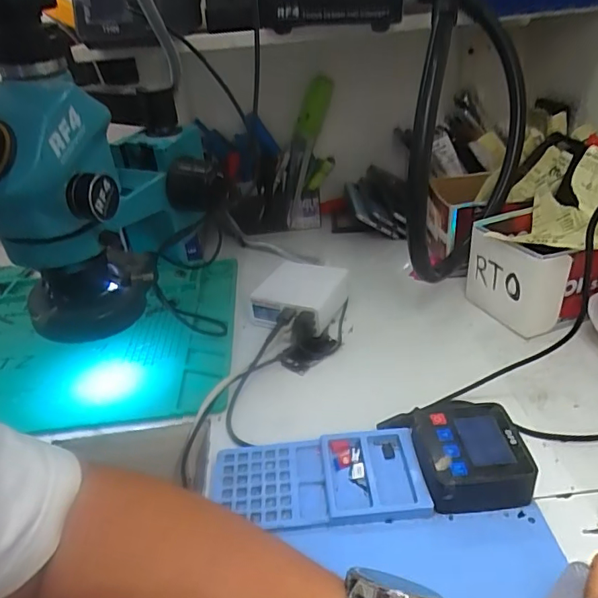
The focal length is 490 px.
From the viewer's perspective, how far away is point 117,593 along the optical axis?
25.4 centimetres

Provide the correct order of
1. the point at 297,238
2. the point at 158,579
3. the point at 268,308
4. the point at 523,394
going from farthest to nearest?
the point at 297,238
the point at 268,308
the point at 523,394
the point at 158,579

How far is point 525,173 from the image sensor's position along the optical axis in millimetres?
622

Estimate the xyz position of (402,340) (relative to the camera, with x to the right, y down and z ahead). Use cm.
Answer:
(11.2, 4.5, 53.3)

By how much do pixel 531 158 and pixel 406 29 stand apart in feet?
0.720

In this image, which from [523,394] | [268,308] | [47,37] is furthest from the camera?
[268,308]

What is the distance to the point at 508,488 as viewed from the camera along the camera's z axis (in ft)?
1.056

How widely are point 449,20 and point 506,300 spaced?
0.266 metres

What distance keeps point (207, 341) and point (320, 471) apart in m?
0.222

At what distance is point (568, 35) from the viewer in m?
0.592

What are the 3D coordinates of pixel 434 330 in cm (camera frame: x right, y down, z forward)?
(14.6, 3.4, 53.1)

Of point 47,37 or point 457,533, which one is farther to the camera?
point 47,37

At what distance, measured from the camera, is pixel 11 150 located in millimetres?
309

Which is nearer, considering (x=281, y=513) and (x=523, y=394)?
(x=281, y=513)

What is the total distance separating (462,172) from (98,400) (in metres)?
0.524

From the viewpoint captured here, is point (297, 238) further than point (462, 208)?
Yes

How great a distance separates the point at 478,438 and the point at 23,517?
0.286 metres

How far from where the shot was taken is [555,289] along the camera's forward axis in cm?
47.4

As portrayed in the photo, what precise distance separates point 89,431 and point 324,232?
463 millimetres

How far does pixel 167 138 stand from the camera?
0.489 metres

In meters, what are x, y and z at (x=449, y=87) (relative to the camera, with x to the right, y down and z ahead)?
(0.240, -0.337, 0.786)

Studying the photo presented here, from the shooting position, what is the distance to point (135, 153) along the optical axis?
497 millimetres

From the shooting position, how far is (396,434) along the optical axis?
38.2 centimetres
